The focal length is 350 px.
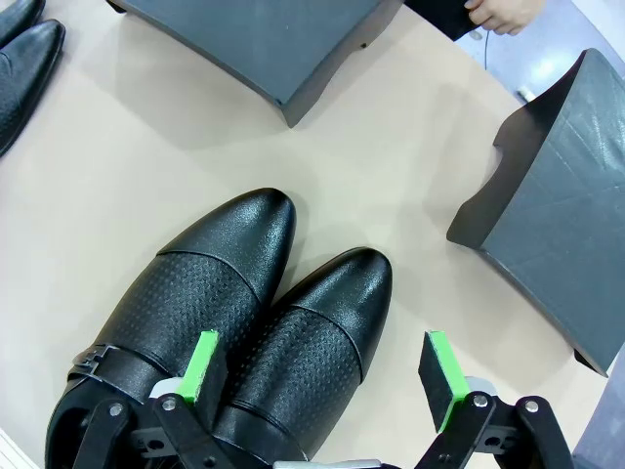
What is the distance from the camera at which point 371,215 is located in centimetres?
27.7

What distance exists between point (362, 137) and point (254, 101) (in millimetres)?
96

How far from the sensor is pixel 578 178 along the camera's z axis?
8.75 inches

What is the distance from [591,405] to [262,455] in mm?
395

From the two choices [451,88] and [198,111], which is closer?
[198,111]

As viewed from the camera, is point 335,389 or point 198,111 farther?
point 198,111

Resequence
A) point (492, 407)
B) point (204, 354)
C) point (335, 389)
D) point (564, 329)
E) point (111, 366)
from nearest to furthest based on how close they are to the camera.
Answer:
point (492, 407), point (204, 354), point (111, 366), point (335, 389), point (564, 329)

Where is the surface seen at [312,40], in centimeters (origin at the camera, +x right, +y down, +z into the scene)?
(0.0, -13.5, 21.2)

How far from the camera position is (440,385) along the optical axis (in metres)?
0.106

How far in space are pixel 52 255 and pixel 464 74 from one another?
16.69 inches

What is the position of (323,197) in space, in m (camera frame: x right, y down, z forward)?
(0.008, -0.034, 0.273)

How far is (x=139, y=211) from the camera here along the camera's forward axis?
0.248 metres

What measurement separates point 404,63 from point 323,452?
1.168ft

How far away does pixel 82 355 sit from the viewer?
0.169m

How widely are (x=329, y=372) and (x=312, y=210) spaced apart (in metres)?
0.123

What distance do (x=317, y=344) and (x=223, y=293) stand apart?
0.207ft

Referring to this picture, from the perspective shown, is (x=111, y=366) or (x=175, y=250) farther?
(x=175, y=250)

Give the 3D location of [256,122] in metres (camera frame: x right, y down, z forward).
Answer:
(-0.047, -0.097, 0.274)

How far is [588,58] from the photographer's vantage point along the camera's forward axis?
216 mm

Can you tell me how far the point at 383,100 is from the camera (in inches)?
11.66

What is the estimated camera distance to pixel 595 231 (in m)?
0.224

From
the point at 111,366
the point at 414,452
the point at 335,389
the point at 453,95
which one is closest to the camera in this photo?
the point at 111,366

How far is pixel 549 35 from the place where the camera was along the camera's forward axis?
53.27 inches
